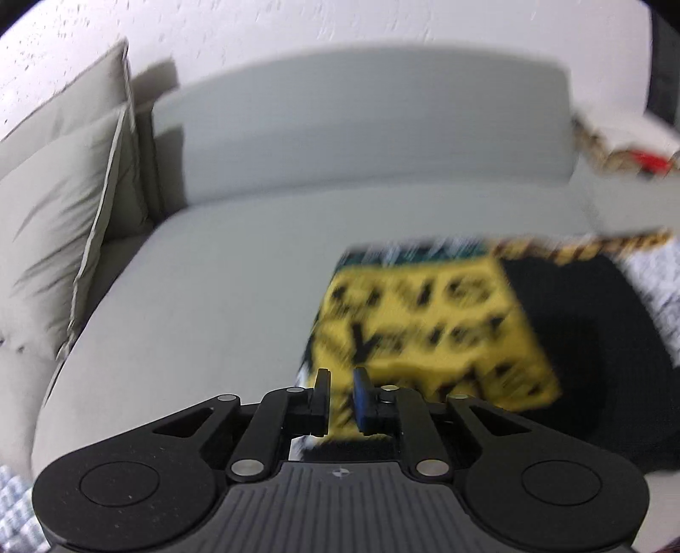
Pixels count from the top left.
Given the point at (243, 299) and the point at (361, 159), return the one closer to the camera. The point at (243, 299)
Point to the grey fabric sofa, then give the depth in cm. (221, 272), 39.3 centimetres
